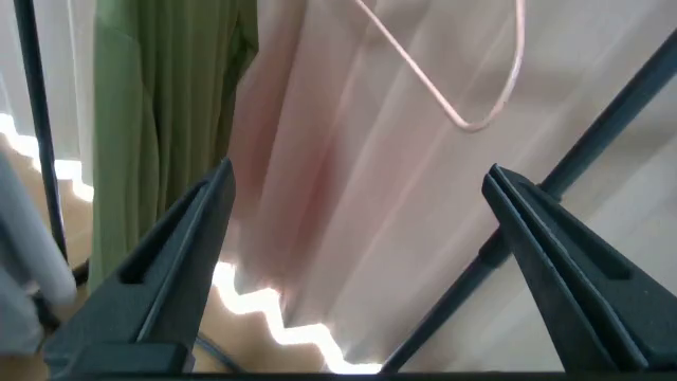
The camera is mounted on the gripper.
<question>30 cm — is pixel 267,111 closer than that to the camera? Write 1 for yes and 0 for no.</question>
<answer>0</answer>
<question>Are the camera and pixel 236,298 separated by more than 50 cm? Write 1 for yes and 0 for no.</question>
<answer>1</answer>
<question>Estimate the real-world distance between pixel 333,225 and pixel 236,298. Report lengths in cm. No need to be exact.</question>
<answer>42 cm</answer>
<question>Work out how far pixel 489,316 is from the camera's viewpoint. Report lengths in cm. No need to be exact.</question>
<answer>71 cm</answer>
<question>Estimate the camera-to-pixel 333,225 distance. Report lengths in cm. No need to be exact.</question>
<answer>71 cm</answer>
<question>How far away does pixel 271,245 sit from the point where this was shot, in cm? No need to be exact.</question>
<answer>81 cm</answer>
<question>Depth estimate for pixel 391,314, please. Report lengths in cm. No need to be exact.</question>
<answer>78 cm</answer>
